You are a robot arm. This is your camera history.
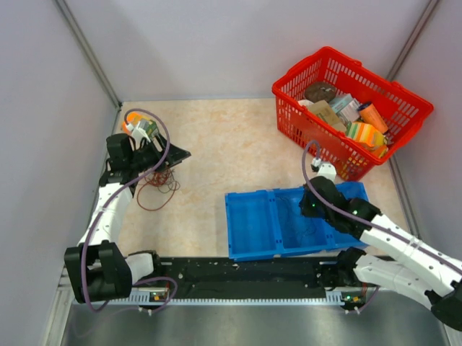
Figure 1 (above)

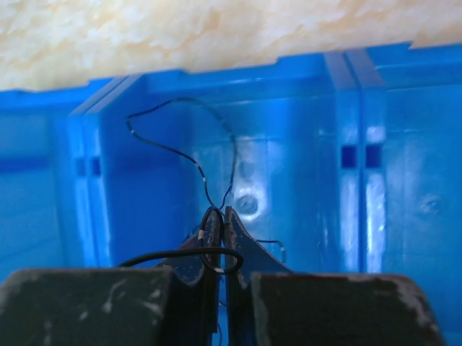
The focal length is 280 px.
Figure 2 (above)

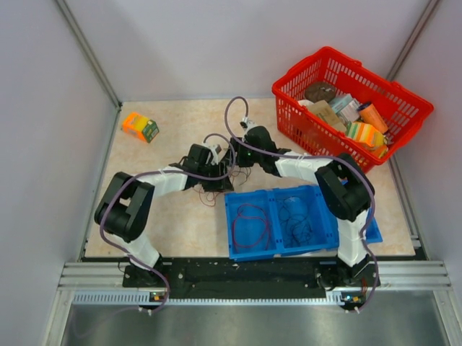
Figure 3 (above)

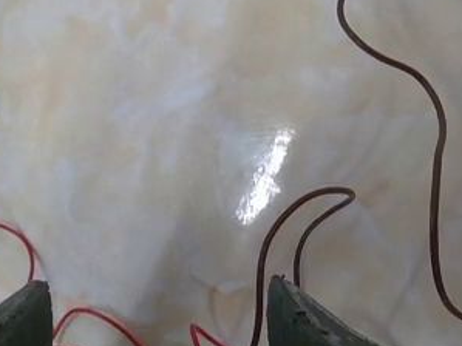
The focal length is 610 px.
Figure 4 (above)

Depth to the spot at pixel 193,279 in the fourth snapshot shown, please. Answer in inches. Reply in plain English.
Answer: Judging by eye, the spot at pixel 193,279 in the fourth snapshot shown is 9.0 inches from the camera.
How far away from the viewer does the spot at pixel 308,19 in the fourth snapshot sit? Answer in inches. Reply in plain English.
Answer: In camera coordinates, the spot at pixel 308,19 in the fourth snapshot has a depth of 8.3 inches.
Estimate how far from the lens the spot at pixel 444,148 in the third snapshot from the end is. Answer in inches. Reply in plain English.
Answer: The spot at pixel 444,148 in the third snapshot from the end sits 8.7 inches from the camera.
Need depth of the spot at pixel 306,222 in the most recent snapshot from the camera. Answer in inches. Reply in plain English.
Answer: The spot at pixel 306,222 in the most recent snapshot lies at roughly 8.1 inches from the camera.
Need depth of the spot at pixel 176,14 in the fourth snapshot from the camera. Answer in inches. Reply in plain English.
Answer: Seen from the camera, the spot at pixel 176,14 in the fourth snapshot lies at a depth of 9.4 inches.
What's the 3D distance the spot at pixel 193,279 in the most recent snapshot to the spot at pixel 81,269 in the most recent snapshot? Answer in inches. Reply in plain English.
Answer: Going straight from the spot at pixel 193,279 in the most recent snapshot to the spot at pixel 81,269 in the most recent snapshot covers 2.4 inches.
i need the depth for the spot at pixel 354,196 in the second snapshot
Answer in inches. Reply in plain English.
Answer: The range from the camera to the spot at pixel 354,196 in the second snapshot is 5.3 inches.
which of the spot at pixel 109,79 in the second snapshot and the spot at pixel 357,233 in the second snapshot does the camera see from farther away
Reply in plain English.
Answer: Between the spot at pixel 109,79 in the second snapshot and the spot at pixel 357,233 in the second snapshot, the one lying at greater depth is the spot at pixel 109,79 in the second snapshot.
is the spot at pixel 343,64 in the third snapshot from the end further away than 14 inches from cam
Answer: No
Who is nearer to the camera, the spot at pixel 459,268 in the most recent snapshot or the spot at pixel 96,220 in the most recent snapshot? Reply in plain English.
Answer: The nearer to the camera, of the spot at pixel 459,268 in the most recent snapshot and the spot at pixel 96,220 in the most recent snapshot, is the spot at pixel 459,268 in the most recent snapshot.
